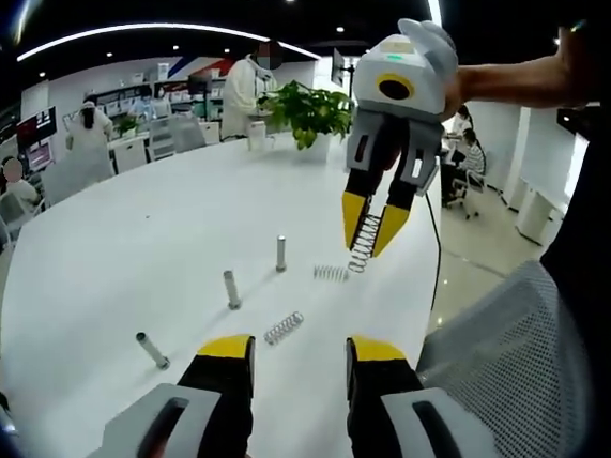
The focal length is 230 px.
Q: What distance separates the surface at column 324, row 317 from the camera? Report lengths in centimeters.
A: about 26.6 centimeters
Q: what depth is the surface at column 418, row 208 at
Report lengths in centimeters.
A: about 58.5 centimeters
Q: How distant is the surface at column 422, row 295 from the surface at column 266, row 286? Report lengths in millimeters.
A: about 232 millimeters
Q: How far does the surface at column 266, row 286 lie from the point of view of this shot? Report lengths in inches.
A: about 12.0 inches
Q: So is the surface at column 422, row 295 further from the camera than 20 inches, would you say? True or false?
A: false
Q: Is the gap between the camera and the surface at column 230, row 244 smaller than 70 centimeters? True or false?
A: true
